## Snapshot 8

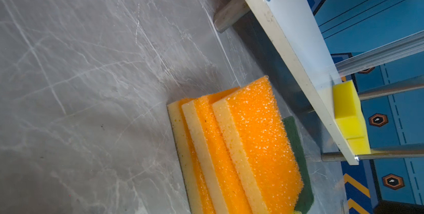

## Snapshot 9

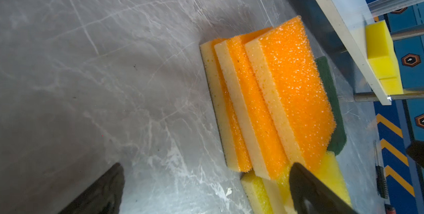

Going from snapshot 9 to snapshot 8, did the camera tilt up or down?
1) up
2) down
1
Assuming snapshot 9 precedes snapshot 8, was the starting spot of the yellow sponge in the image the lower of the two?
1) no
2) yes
1
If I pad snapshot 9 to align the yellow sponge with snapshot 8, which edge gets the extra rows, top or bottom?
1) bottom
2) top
2
